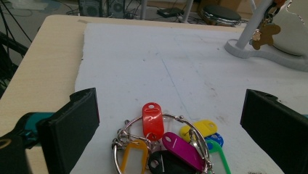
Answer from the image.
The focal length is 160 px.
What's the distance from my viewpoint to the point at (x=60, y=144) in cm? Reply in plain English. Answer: From the viewpoint of this photo, the point at (x=60, y=144) is 6 centimetres away.
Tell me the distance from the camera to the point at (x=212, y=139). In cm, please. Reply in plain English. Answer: The camera is separated from the point at (x=212, y=139) by 18 centimetres.
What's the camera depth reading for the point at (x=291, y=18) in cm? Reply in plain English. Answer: In this image, the depth of the point at (x=291, y=18) is roughly 32 centimetres.
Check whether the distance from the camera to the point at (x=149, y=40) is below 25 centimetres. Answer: No.
